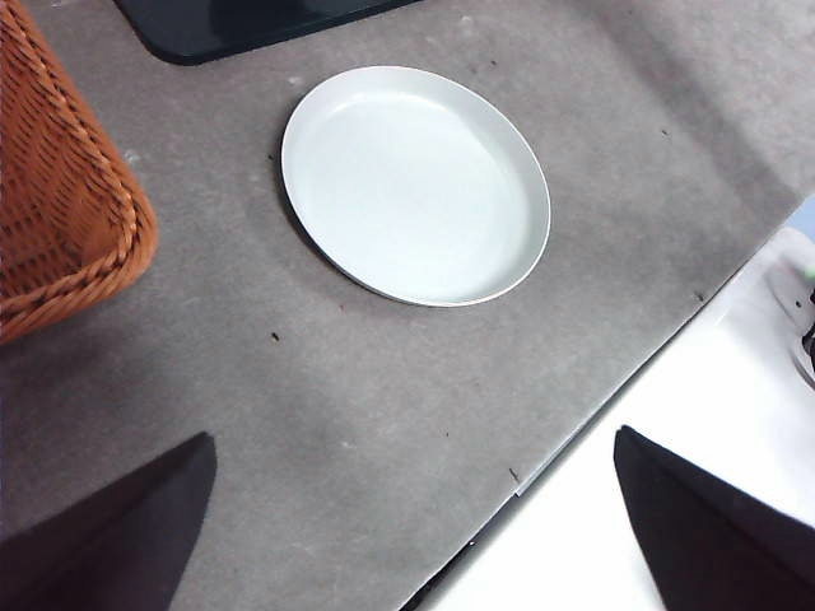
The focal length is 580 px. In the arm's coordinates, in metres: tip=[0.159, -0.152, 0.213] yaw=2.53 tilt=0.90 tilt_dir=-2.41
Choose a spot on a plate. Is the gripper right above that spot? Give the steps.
Plate: at (415, 183)
Spot straight below the gripper: (310, 553)
Error right in the image ~ 0.050 m
Error up in the image ~ 0.234 m
Image right, in the arm's axes = (cos(yaw), sin(yaw)) = (cos(2.53), sin(2.53)) = (-0.819, 0.574)
Image up, in the arm's axes = (-sin(yaw), cos(yaw)) = (-0.574, -0.819)
Move = error right * image right + error up * image up = 0.050 * (-0.819, 0.574) + 0.234 * (-0.574, -0.819) = (-0.175, -0.163) m
Goal = tip + move = (0.159, -0.152) + (-0.175, -0.163) = (-0.016, -0.315) m
Distance to move = sqrt((-0.175)**2 + (-0.163)**2) = 0.239 m
Lined up (within 0.02 m)? 0.239 >= 0.02, so no
